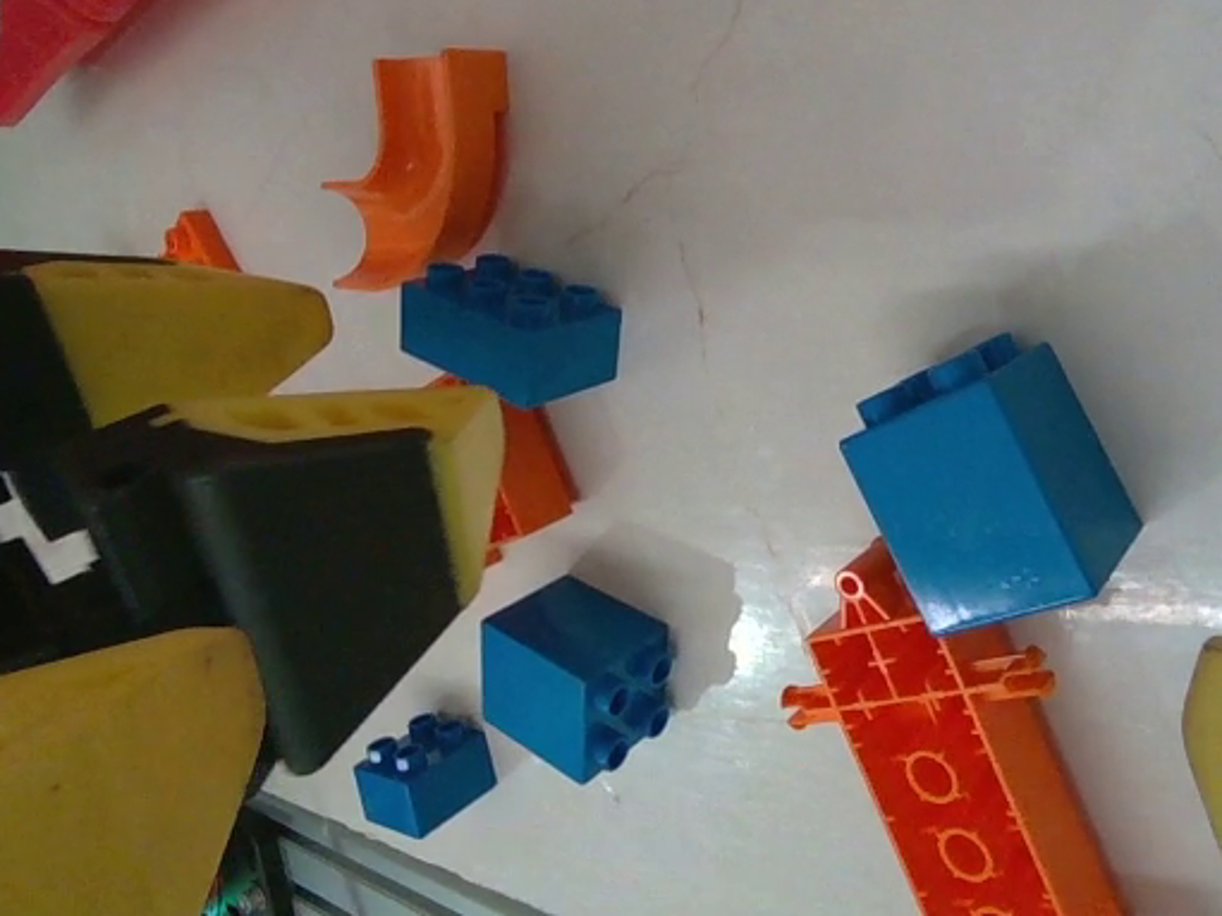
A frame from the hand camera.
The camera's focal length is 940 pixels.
Question: To widen the gap between the blue block at pixel x=984, y=472 and the blue brick at pixel x=527, y=336 by moving only the blue brick at pixel x=527, y=336, should it be shoved right or left in the image?
Answer: left

Question: After turning the printed photo 180 degrees, which side of the curved orange brick at pixel x=424, y=199 is the blue block at pixel x=984, y=472 on, left or right?
Answer: left

Question: Would moving the long orange studded lego at pixel x=941, y=718 leftward in the camera view bring it horizontally closer to the blue brick at pixel x=527, y=336?
Answer: yes

Question: If this photo were rotated 90 degrees clockwise, would the curved orange brick at pixel x=424, y=199 end up below or above the long orange studded lego at pixel x=941, y=718?
Answer: above

